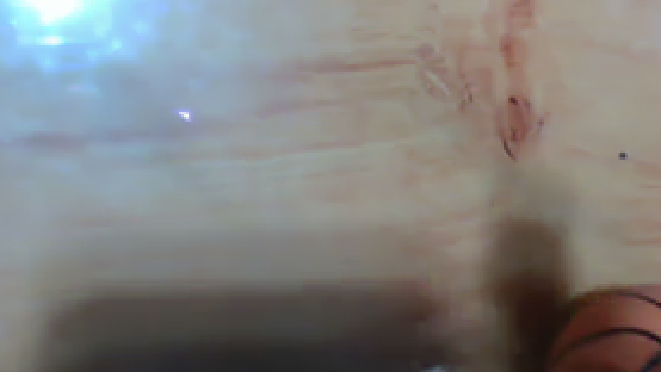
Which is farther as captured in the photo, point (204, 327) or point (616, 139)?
point (616, 139)

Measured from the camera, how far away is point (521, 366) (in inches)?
11.78

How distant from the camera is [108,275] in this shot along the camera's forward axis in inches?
10.79

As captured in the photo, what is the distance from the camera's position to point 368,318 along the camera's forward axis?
28.9cm

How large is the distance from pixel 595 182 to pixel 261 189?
0.312ft

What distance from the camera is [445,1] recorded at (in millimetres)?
289

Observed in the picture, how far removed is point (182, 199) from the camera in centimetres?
27.7

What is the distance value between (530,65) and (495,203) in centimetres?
4.0

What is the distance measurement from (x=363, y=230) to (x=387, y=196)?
0.011m

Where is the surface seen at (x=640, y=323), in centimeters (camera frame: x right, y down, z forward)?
(7.6, 3.4, 26.0)

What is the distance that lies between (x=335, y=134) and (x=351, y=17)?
3.1 cm

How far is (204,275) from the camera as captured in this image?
27.9 cm

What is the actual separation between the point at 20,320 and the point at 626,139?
0.551ft

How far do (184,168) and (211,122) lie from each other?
1.3 centimetres

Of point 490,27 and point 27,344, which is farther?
point 490,27

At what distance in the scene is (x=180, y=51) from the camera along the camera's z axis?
27.5 cm

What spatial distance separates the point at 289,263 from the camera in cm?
28.4

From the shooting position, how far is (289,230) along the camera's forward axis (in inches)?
11.15

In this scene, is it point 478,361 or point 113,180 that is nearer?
point 113,180

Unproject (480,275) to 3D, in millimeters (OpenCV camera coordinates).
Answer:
(41, 25, 295)

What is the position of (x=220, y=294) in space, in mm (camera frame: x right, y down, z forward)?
(-28, 28, 280)
